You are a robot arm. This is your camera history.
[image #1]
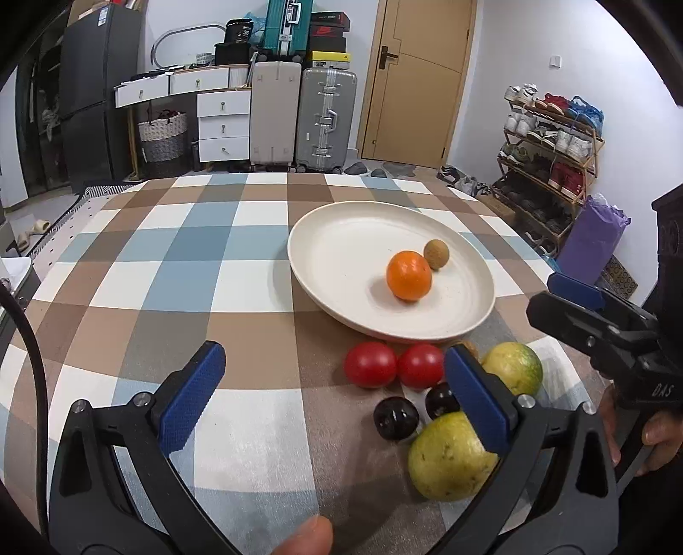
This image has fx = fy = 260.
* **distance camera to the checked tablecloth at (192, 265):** 22.3 cm
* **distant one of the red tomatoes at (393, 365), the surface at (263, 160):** The surface at (263, 160)
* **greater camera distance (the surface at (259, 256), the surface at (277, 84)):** The surface at (277, 84)
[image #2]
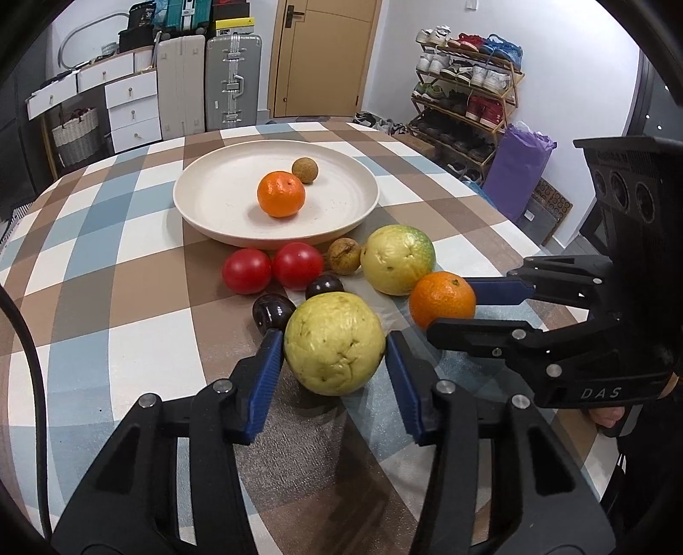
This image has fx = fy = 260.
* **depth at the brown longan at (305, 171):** 25.8 cm
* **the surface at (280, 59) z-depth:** 161.8 cm
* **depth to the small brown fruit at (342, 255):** 17.6 cm
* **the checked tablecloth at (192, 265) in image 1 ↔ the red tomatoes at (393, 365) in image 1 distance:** 19.5 cm
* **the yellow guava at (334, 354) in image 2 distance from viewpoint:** 9.9 cm
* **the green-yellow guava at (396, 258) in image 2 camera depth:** 15.0 cm
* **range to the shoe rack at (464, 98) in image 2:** 122.2 cm
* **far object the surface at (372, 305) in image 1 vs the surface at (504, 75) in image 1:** The surface at (504, 75) in image 1
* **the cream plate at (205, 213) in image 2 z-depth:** 21.5 cm
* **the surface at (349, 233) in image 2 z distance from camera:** 22.8 cm
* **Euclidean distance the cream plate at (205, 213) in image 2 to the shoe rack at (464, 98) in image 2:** 168.2 cm
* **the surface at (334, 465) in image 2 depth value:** 10.2 cm
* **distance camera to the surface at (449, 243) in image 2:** 24.3 cm
